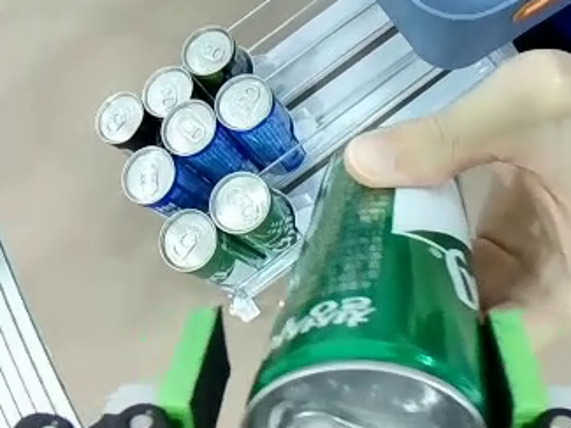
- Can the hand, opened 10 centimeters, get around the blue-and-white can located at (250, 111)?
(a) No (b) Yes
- (b) Yes
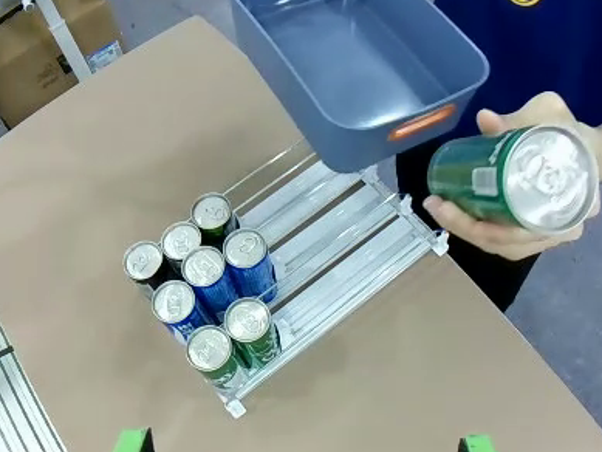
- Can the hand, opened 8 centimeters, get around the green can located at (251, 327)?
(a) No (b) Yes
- (b) Yes
